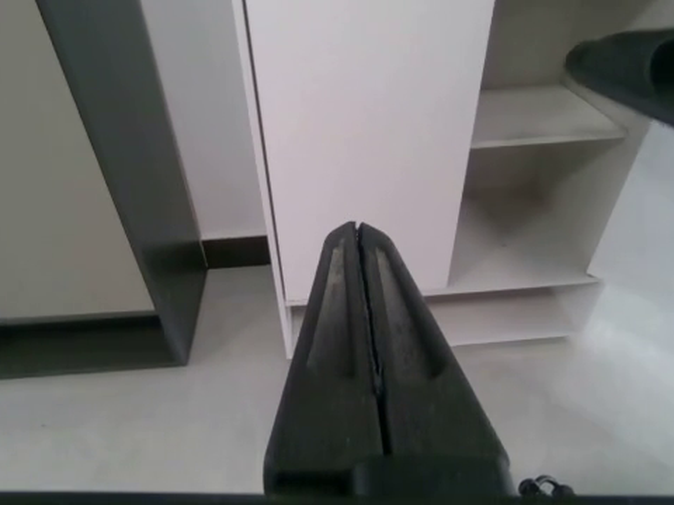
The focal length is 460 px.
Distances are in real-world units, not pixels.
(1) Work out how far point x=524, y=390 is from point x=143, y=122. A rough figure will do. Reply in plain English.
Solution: The distance of point x=524, y=390 from point x=143, y=122 is about 0.51 m.
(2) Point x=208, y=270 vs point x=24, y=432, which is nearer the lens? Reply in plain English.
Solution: Comparing point x=208, y=270 with point x=24, y=432, the nearer to the camera is point x=24, y=432.
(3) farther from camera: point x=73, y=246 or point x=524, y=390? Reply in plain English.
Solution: Comparing how far point x=73, y=246 and point x=524, y=390 are from the camera, the farther is point x=524, y=390.
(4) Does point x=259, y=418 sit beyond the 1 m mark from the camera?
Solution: no
